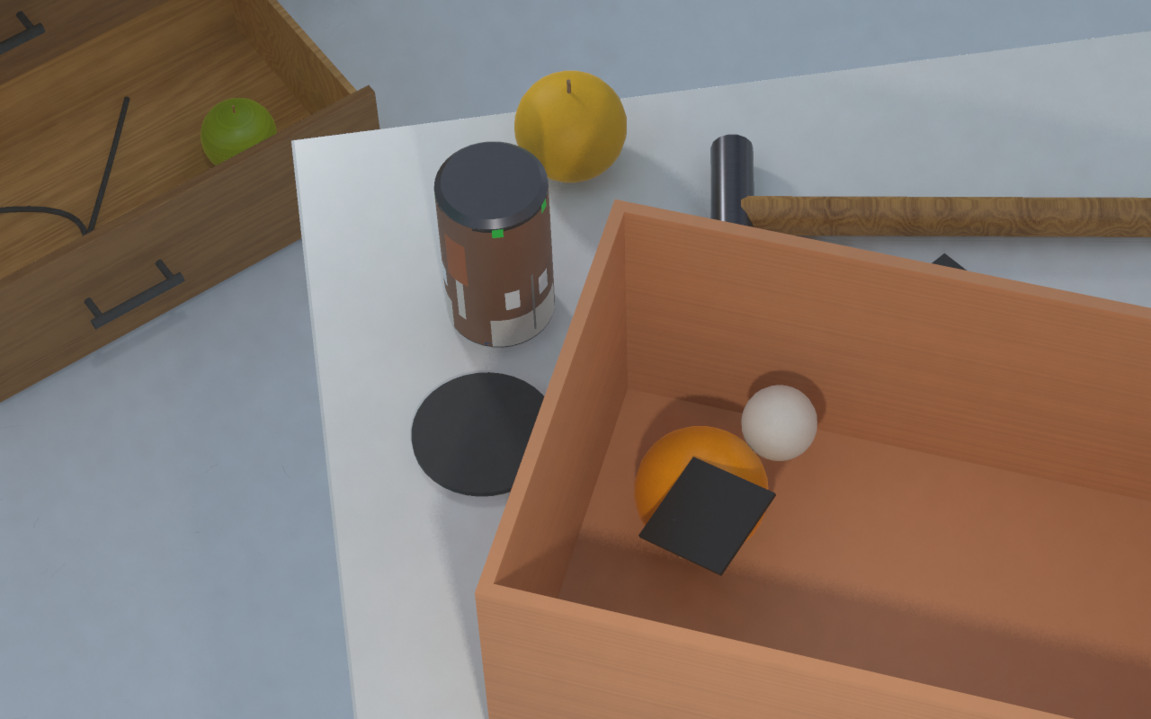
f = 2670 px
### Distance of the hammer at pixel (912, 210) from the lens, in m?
1.64 m

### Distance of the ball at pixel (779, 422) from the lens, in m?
1.48 m

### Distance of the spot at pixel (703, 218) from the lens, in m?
1.46 m

